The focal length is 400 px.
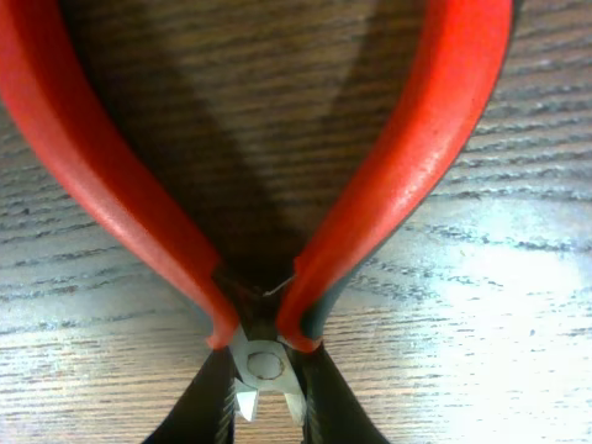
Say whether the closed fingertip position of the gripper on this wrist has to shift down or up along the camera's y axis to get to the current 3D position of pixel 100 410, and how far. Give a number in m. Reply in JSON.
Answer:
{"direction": "down", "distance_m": 0.020}

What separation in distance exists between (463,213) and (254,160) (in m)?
0.042

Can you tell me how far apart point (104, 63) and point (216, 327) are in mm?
55

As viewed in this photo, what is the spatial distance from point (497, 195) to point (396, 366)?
0.047 m

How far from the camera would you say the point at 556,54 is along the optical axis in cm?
6.7

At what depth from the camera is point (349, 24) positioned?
0.218 ft

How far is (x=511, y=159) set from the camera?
0.249 feet

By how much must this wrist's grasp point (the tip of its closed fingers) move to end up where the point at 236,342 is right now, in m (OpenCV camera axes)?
(-0.006, -0.010, -0.012)

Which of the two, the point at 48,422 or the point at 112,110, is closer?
the point at 112,110

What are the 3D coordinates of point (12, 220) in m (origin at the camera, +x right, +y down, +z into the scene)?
(-0.064, 0.000, 0.086)

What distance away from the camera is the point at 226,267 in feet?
0.267

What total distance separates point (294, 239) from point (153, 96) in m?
0.039

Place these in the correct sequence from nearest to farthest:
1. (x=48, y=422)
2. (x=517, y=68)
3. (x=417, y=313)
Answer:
1. (x=517, y=68)
2. (x=417, y=313)
3. (x=48, y=422)

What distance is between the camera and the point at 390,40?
0.220ft

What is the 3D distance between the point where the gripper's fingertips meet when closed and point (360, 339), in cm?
2.3

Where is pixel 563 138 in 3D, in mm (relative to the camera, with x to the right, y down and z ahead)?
(47, -15, 74)

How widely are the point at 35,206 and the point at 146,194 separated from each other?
3.4 cm

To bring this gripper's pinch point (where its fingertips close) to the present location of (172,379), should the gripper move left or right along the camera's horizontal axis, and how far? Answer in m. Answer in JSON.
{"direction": "left", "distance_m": 0.026}

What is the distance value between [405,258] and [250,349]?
0.037 meters

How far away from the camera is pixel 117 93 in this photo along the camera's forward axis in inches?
2.85

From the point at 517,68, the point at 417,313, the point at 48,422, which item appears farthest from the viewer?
the point at 48,422

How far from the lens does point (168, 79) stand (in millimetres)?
71

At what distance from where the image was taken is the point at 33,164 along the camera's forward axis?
0.079m

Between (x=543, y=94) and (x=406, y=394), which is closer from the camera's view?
(x=543, y=94)

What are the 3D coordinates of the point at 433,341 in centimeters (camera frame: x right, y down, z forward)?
(3.1, 2.7, 9.4)

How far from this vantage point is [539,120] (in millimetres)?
71

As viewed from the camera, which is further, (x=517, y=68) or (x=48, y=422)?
(x=48, y=422)
